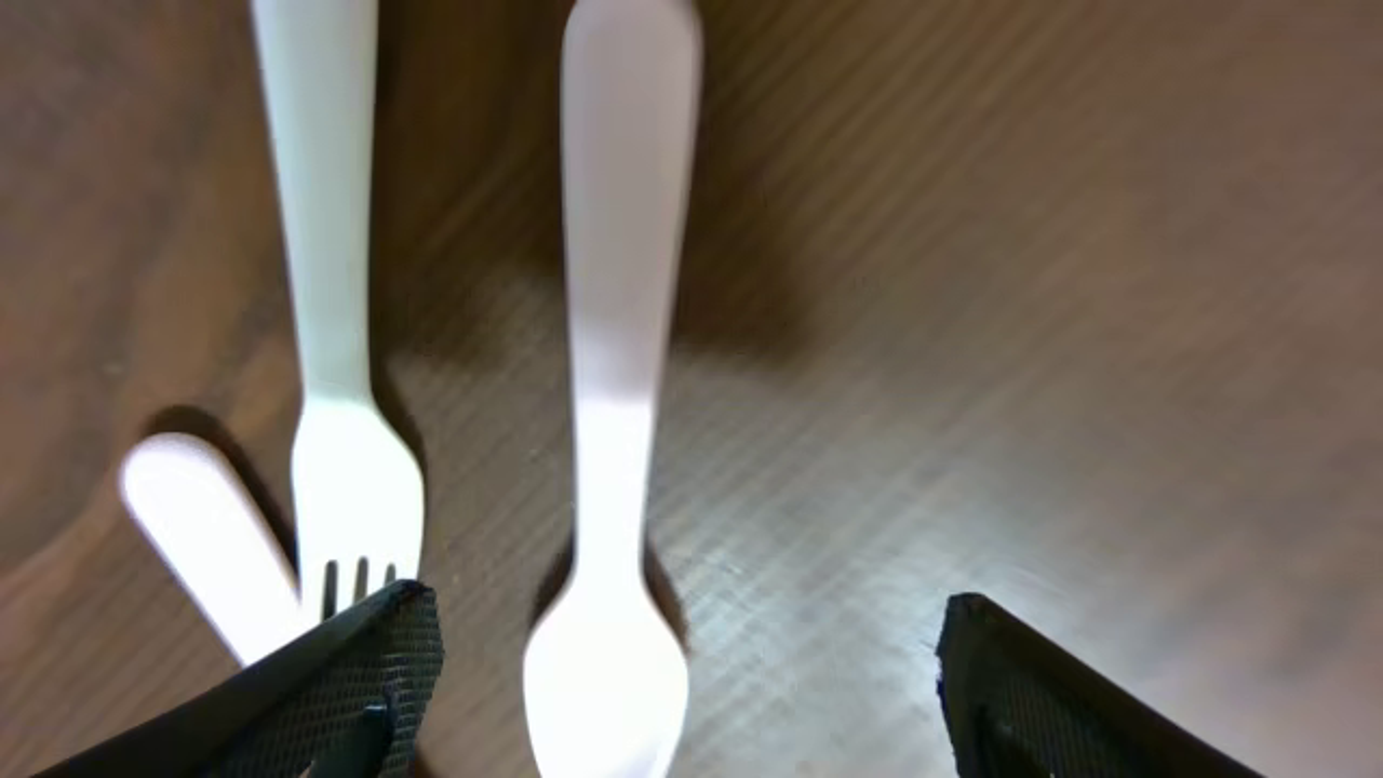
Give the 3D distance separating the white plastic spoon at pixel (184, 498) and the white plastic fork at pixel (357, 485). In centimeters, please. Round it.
approximately 4 centimetres

